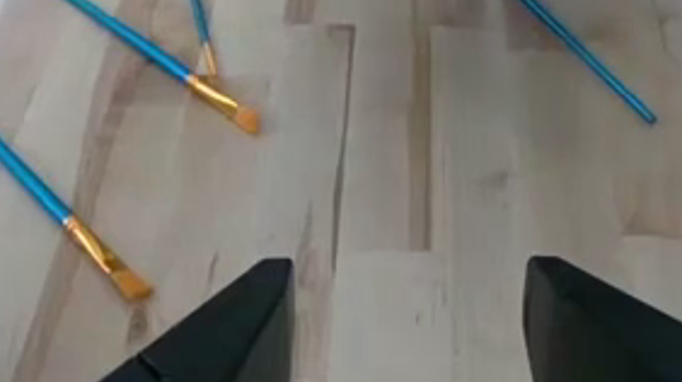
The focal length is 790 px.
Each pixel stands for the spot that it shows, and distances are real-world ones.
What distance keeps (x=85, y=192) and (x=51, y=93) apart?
77 mm

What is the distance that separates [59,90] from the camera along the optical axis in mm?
435

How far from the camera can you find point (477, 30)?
452 millimetres

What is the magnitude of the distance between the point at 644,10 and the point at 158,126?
0.289 meters

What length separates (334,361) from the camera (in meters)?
0.332

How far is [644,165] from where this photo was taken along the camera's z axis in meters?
0.388

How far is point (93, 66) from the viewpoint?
0.445 m

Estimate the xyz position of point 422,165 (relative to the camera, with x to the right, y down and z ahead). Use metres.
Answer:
(0.040, -0.013, 0.393)

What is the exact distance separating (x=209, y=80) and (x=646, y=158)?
0.770 feet

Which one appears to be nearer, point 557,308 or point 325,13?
point 557,308

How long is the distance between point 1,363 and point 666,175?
0.319m

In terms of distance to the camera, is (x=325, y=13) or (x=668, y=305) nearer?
(x=668, y=305)

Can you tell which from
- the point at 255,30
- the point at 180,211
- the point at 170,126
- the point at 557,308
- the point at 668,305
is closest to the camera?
the point at 557,308

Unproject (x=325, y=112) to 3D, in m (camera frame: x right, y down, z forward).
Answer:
(-0.009, -0.042, 0.418)

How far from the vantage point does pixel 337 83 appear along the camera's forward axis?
1.411 feet

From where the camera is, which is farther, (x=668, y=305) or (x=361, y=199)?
(x=361, y=199)

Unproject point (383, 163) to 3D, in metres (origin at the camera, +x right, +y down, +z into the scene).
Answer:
(0.021, -0.014, 0.395)

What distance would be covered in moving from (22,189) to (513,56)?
27.1 cm

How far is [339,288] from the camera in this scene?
353 mm

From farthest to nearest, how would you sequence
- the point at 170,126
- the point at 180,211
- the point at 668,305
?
the point at 170,126
the point at 180,211
the point at 668,305

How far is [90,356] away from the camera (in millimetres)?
337

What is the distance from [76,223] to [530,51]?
0.260 m

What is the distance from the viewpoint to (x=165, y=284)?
35.8 cm
